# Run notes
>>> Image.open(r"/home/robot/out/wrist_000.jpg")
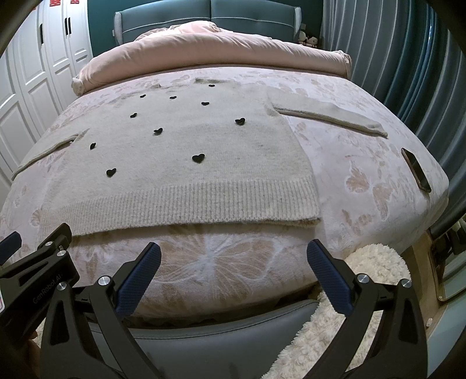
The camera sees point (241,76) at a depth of 58 centimetres.
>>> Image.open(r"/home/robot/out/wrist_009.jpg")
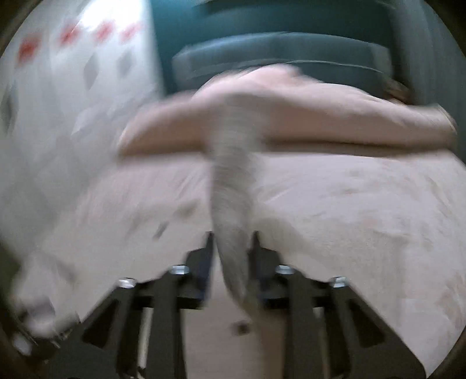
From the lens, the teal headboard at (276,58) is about 109 centimetres away.
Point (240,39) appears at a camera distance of 106 centimetres.
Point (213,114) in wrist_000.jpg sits 36 centimetres from the camera.
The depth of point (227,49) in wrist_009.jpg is 114 centimetres.
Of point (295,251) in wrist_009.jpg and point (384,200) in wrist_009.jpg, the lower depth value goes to point (295,251) in wrist_009.jpg.
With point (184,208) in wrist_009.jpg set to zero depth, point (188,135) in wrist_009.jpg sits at 10 centimetres.
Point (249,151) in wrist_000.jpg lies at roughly 28 centimetres from the camera.
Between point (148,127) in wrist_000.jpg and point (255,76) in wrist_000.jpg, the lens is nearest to point (148,127) in wrist_000.jpg.
